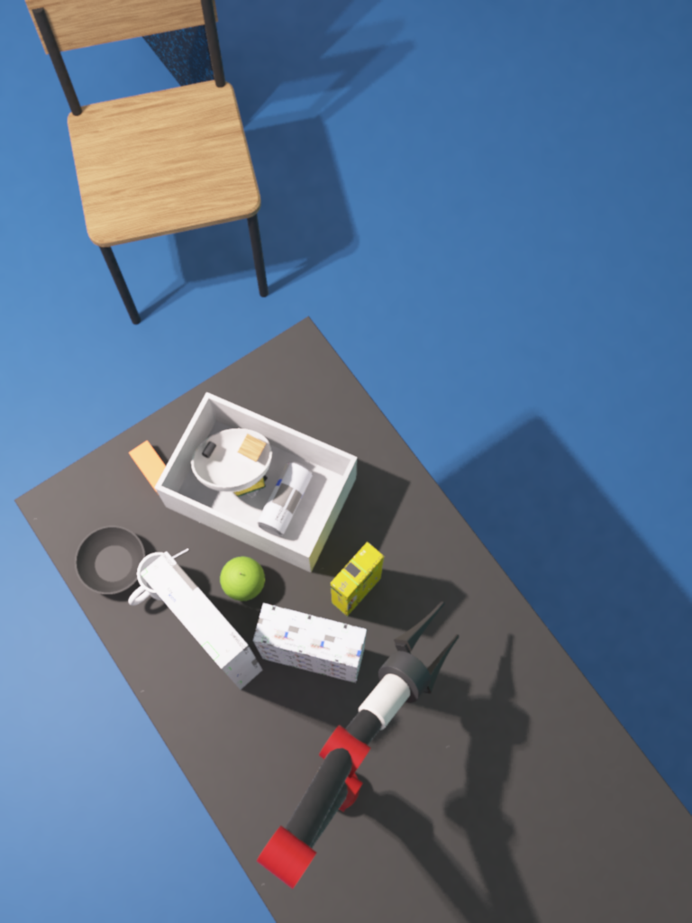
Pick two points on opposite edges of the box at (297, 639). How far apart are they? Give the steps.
Actual span ≈ 17.3 cm
Edges: (256, 629), (361, 656)
Span in pixels = √((361 − 256)² + (656 − 629)²) = 108 px
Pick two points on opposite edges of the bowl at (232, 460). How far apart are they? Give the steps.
Actual span ≈ 14.3 cm
Edges: (192, 460), (270, 460)
Span in pixels = 270 − 192 = 78 px
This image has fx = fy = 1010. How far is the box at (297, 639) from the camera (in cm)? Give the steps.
Depth = focal length × actual span ÷ span in pixels = 1010 × 17.3 ÷ 108 = 161.8 cm
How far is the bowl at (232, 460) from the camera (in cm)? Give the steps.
Depth = focal length × actual span ÷ span in pixels = 1010 × 14.3 ÷ 78 = 185.2 cm
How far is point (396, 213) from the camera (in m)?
3.056
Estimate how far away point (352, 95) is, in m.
3.195
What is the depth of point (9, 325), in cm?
293.0
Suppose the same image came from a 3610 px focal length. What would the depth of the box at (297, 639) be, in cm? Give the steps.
Depth = focal length × actual span ÷ span in pixels = 3610 × 17.3 ÷ 108 = 578.3 cm
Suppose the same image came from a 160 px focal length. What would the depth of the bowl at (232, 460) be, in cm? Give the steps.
Depth = focal length × actual span ÷ span in pixels = 160 × 14.3 ÷ 78 = 29.3 cm
